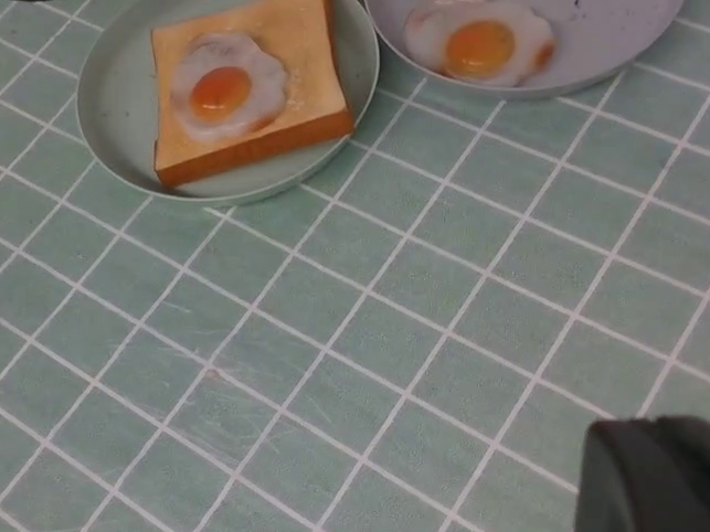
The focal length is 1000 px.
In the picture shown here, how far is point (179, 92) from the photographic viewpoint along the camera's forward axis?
0.575 meters

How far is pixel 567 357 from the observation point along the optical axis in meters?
0.501

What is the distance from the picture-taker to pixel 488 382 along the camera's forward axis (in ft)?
1.635

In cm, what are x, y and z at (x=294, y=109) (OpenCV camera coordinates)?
(-3.4, -8.7, 55.6)

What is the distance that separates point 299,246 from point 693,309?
200mm

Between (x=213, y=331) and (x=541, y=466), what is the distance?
0.179 meters

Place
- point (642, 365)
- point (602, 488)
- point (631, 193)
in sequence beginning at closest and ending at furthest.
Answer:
point (602, 488)
point (642, 365)
point (631, 193)

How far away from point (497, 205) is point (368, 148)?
83 mm

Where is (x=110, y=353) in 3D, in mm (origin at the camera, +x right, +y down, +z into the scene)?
(-131, 47, 529)

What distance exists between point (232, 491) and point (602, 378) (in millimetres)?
185

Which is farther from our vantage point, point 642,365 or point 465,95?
point 465,95

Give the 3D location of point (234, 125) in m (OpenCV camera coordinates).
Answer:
(-0.067, -0.079, 0.556)

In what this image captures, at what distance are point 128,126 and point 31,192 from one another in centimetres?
7.2

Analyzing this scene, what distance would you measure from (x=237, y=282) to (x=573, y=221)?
0.180 meters

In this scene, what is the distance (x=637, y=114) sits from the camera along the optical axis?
0.570 metres

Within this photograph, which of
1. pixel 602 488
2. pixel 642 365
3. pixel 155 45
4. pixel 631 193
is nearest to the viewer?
pixel 602 488

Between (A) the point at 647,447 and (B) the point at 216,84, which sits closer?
(A) the point at 647,447

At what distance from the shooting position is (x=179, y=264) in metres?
0.554

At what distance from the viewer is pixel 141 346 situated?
1.737 feet

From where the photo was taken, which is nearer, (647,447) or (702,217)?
(647,447)

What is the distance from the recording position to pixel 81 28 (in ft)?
2.164

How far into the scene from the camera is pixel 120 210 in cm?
57.8

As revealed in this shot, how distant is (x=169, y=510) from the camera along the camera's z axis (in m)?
0.481
